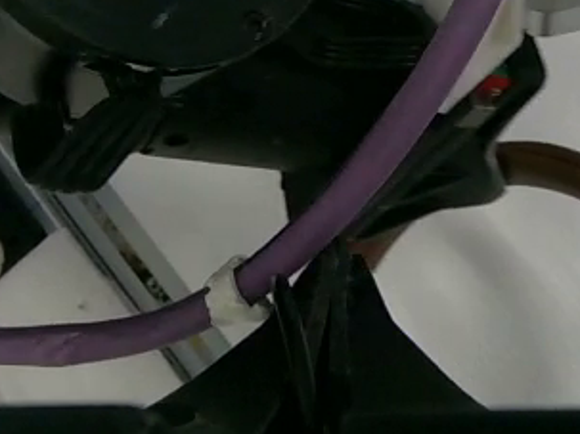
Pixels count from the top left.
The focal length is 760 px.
The distance from the camera to the point at (100, 217) is 46.4 cm.
The distance from the camera to the point at (267, 213) is 43.8 cm.
The distance from the camera to the point at (64, 220) is 47.0 cm.
The distance from the camera to the point at (48, 39) is 10.8 cm.
The distance from the camera to the point at (194, 410) is 7.7 cm.
The distance from the camera to the point at (506, 215) is 40.2 cm.
